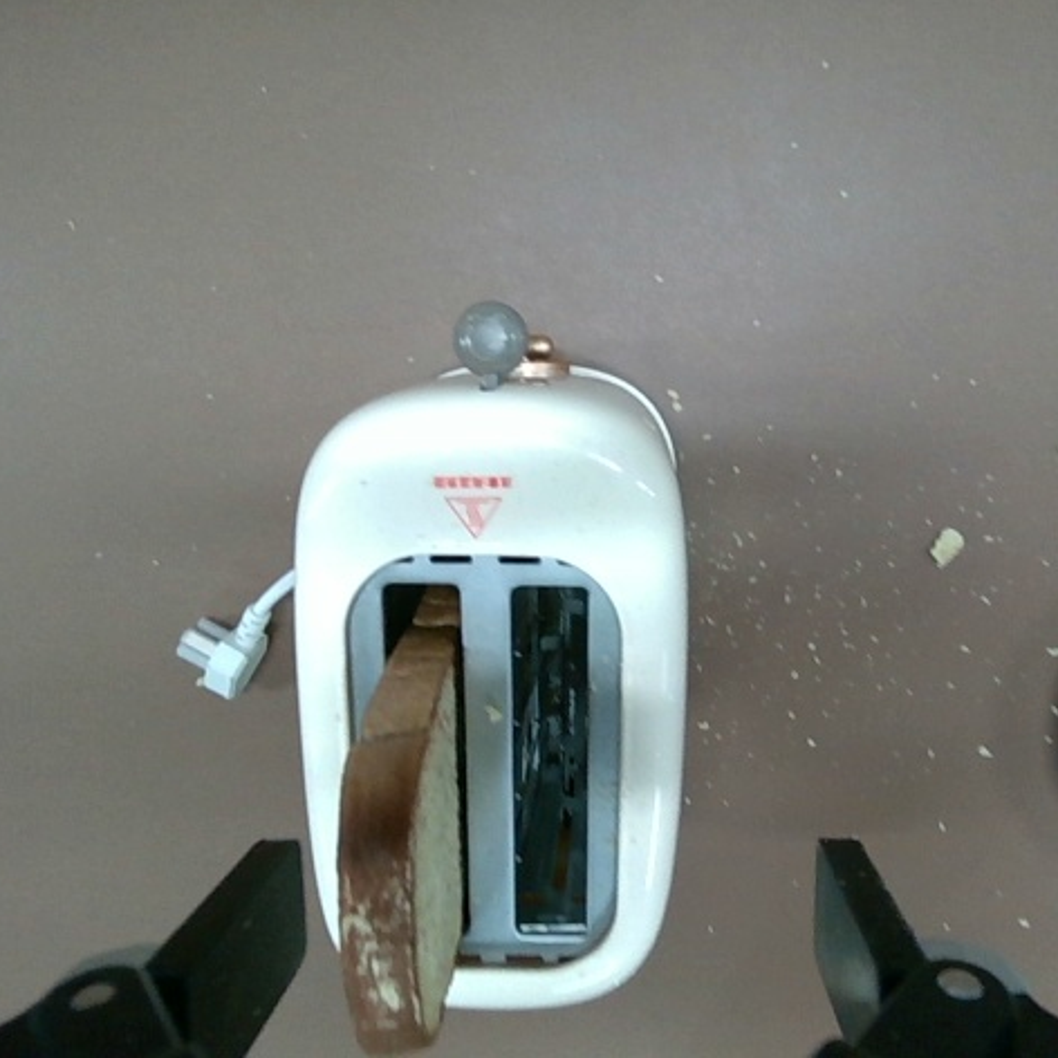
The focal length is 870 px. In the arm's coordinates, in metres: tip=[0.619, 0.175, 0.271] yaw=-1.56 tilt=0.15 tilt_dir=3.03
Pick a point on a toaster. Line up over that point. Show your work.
Toaster: at (507, 480)
Spot straight below the gripper: (591, 633)
Error right in the picture ≈ -0.024 m
Error up in the picture ≈ 0.051 m
Picture right, in the arm's axes = (cos(yaw), sin(yaw)) = (cos(-1.56), sin(-1.56)) = (0.011, -1.000)
Picture up, in the arm's axes = (-sin(yaw), cos(yaw)) = (1.000, 0.011)
Move = error right × picture right + error up × picture up = -0.024 × (0.011, -1.000) + 0.051 × (1.000, 0.011) = (0.051, 0.025) m
New position = tip + move = (0.619, 0.175) + (0.051, 0.025) = (0.670, 0.200) m
Distance to move = √(0.051² + 0.025²) = 0.057 m
Lined up already (within 0.02 m)? 0.057 ≥ 0.02, so no
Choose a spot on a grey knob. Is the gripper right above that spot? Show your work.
Grey knob: at (492, 335)
Spot straight below the gripper: (591, 633)
Error right in the picture ≈ -0.030 m
Error up in the picture ≈ 0.095 m
Picture right, in the arm's axes = (cos(yaw), sin(yaw)) = (cos(-1.56), sin(-1.56)) = (0.011, -1.000)
Picture up, in the arm's axes = (-sin(yaw), cos(yaw)) = (1.000, 0.011)
Move = error right × picture right + error up × picture up = -0.030 × (0.011, -1.000) + 0.095 × (1.000, 0.011) = (0.095, 0.031) m
New position = tip + move = (0.619, 0.175) + (0.095, 0.031) = (0.714, 0.206) m
Distance to move = √(0.095² + 0.031²) = 0.100 m
Lined up (within 0.02 m)? 0.100 ≥ 0.02, so no
